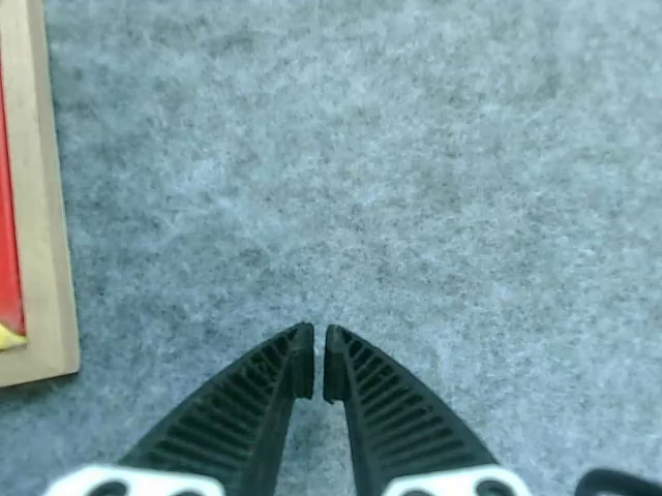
| range to the tray at (41, 207) | 13 cm |
| line length the surface at (368, 252) to the surface at (131, 183) | 7 cm |
| camera range to the surface at (71, 189) | 14 cm |
| dist the tray at (41, 207) to the surface at (385, 322) | 10 cm |
| the surface at (364, 60) depth (from camera) | 14 cm |
| measured distance the surface at (71, 189) to the surface at (364, 60) | 10 cm |
